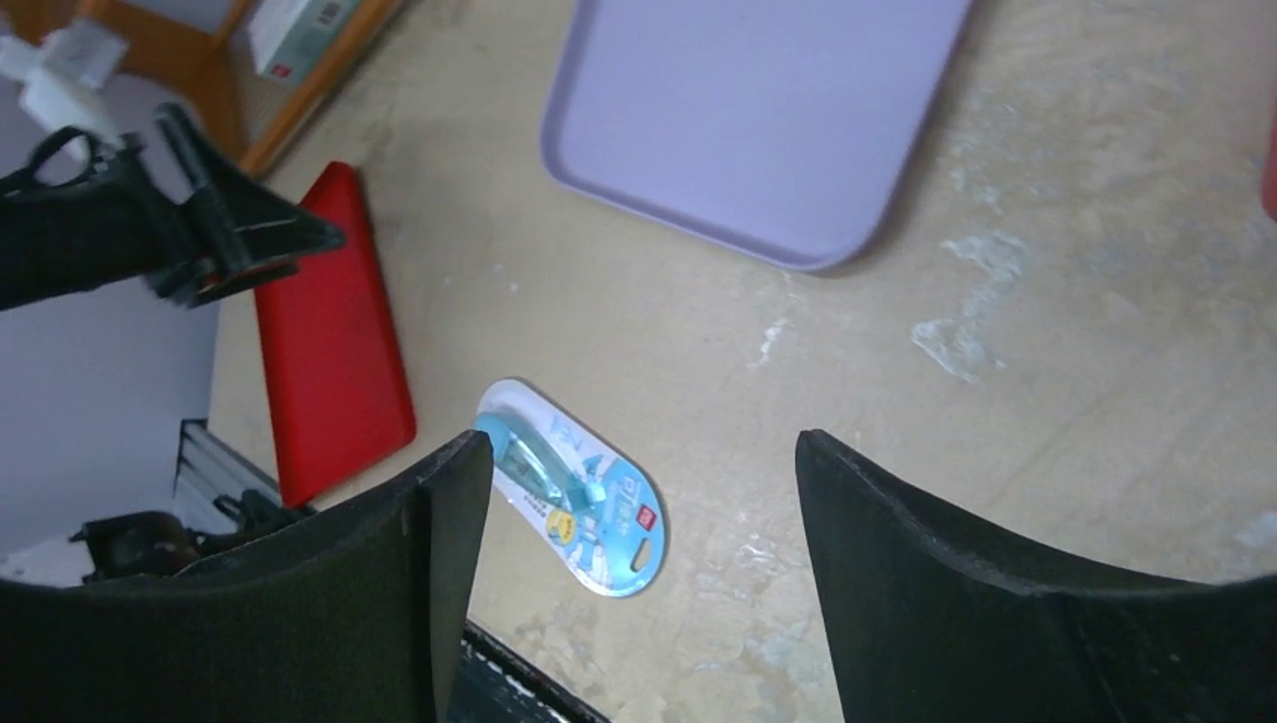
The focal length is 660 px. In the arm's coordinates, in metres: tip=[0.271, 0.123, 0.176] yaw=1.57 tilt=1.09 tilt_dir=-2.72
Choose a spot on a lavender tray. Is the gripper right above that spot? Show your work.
Lavender tray: at (738, 109)
Spot straight below the gripper: (890, 422)
Gap right in the image ≈ -0.068 m
Gap up in the image ≈ 0.155 m
Image right, in the arm's axes = (cos(yaw), sin(yaw)) = (cos(1.57), sin(1.57)) = (0.001, 1.000)
Image up, in the arm's axes = (-sin(yaw), cos(yaw)) = (-1.000, 0.001)
Move = gap right * image right + gap up * image up = -0.068 * (0.001, 1.000) + 0.155 * (-1.000, 0.001) = (-0.155, -0.068) m
Target = tip + move = (0.271, 0.123) + (-0.155, -0.068) = (0.116, 0.055) m
Distance to move = sqrt((-0.155)^2 + (-0.068)^2) = 0.169 m
Lined up (within 0.02 m)? 0.169 >= 0.02, so no
